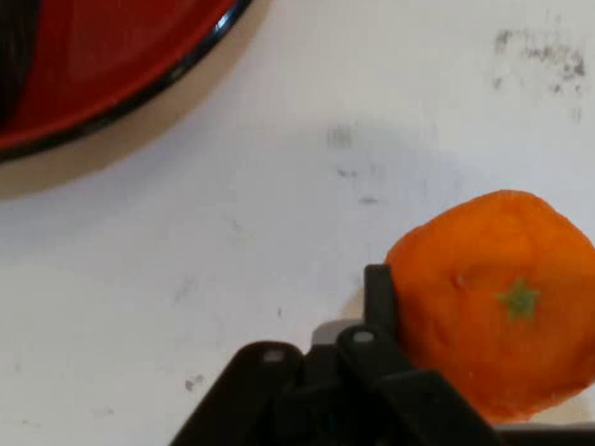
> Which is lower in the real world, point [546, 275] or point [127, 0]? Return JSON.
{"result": "point [127, 0]"}
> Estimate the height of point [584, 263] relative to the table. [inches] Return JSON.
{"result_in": 4.0}
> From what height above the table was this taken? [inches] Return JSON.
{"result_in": 10.6}
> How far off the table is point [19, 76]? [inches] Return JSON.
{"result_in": 0.7}
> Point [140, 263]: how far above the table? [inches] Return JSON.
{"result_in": 0.0}
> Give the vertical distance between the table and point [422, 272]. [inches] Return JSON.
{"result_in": 3.9}
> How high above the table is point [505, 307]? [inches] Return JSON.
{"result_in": 4.2}
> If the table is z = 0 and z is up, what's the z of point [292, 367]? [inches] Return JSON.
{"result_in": 5.4}
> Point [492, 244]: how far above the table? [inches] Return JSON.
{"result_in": 4.0}
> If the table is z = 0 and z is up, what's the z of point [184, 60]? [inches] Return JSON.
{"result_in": 1.2}
